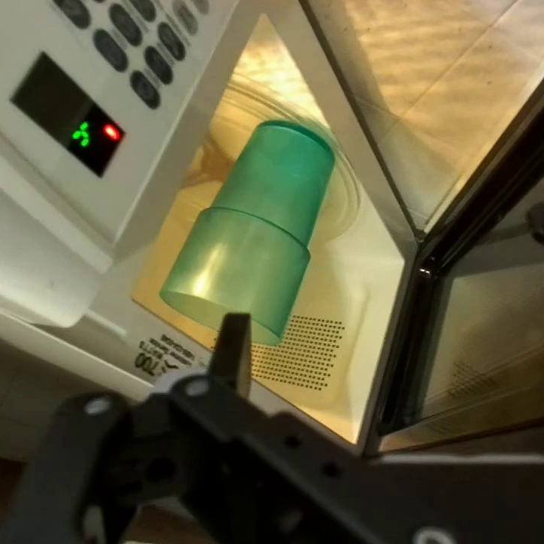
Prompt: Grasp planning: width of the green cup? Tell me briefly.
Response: Maybe 7.1 centimeters.

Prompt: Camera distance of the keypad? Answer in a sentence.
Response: Its depth is about 18.5 centimeters.

